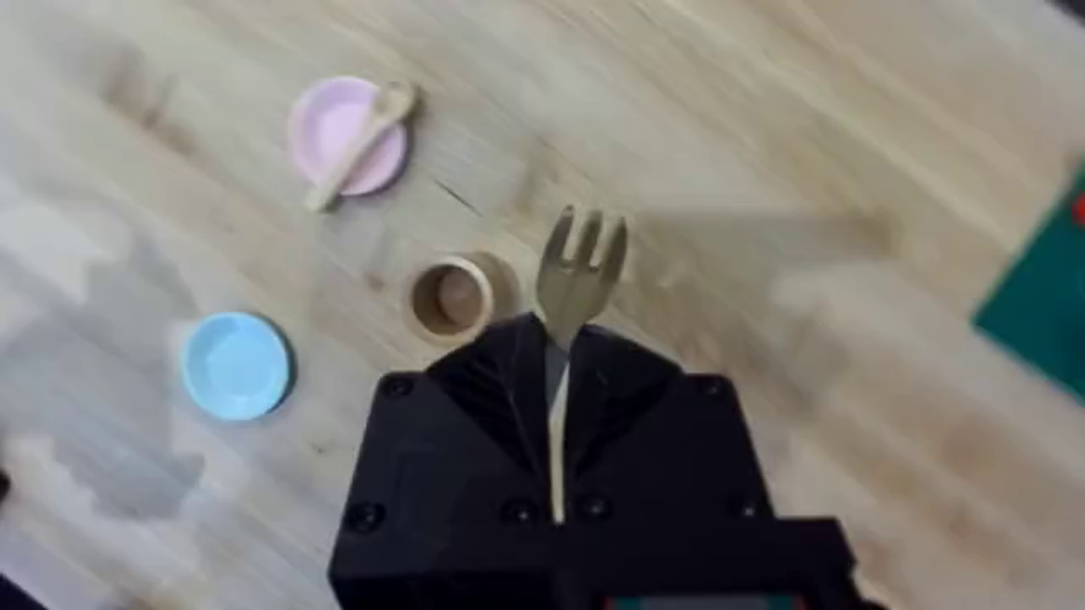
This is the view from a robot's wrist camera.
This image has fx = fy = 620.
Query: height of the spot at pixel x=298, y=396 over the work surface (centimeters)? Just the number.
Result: 0.0
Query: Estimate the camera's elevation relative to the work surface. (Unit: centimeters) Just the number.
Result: 42.7
